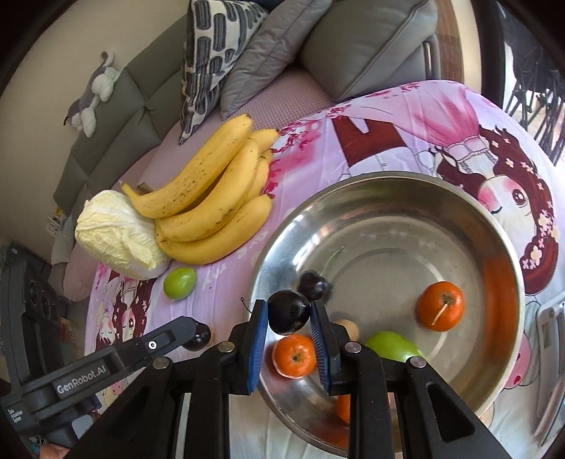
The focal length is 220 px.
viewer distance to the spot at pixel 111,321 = 14 in
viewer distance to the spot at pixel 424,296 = 5 in
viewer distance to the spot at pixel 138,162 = 35 in
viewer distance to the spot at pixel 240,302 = 9 in
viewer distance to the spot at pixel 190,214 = 9 in
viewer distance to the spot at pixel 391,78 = 10 in
